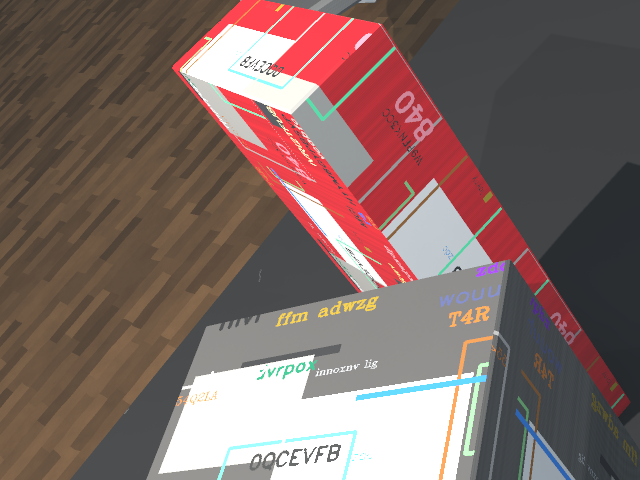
Query: Which one is closer up, the point at [209, 356] or the point at [155, 130]?
Result: The point at [209, 356]
Query: Camera-wise, the point at [197, 144] or the box seen at [363, 154], which is closer?
Result: The box seen at [363, 154]
Query: I want the one farther from the camera, the point at [628, 302] or the point at [582, 152].
Result: The point at [582, 152]
Query: Tell me the distance from the camera to the point at [630, 200].
Result: 47.0 cm
Query: please estimate depth for the point at [271, 194]
Result: 192.7 cm
Query: Please estimate how far the point at [271, 194] lies from the box seen at [363, 154].
Result: 163.2 cm
Query: The point at [582, 152] to the point at [155, 130], how far?
Result: 200.5 cm
